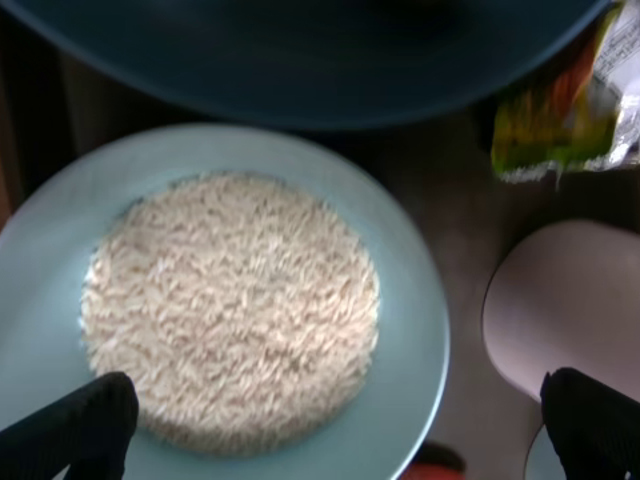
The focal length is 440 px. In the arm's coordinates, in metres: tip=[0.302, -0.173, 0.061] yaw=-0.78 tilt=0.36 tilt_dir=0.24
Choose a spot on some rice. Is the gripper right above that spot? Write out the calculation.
Rice: at (232, 287)
Going straight down, the gripper lands at: (308, 320)
Offset right in the picture ~ -0.025 m
Offset up in the picture ~ 0.012 m
Picture right, in the arm's axes = (cos(yaw), sin(yaw)) = (cos(-0.78), sin(-0.78)) = (0.711, -0.703)
Picture up, in the arm's axes = (-sin(yaw), cos(yaw)) = (0.703, 0.711)
Move = offset right * picture right + offset up * picture up = -0.025 * (0.711, -0.703) + 0.012 * (0.703, 0.711) = (-0.009, 0.026) m
Target = tip + move = (0.302, -0.173) + (-0.009, 0.026) = (0.293, -0.147) m
Distance to move = sqrt((-0.009)**2 + 0.026**2) = 0.028 m
Lined up (within 0.02 m)? 0.028 >= 0.02, so no
